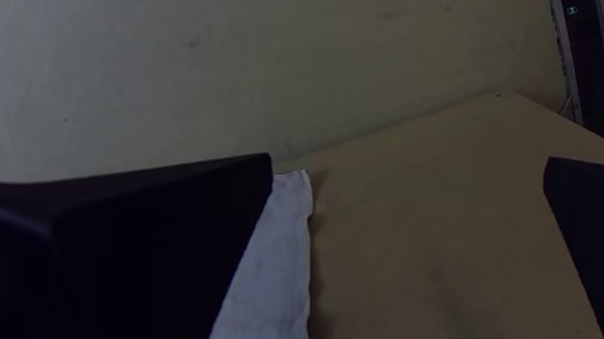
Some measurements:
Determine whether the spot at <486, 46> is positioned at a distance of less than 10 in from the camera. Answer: no
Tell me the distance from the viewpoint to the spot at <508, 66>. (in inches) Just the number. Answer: 21.3
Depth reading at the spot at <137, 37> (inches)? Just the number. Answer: 21.6
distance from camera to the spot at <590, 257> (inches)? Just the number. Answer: 3.1
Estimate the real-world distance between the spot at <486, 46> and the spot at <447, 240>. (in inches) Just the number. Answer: 13.4
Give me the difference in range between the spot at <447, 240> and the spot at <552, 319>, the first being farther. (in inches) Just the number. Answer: 4.2
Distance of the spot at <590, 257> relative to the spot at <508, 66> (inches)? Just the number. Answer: 21.2
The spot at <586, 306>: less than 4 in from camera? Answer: no
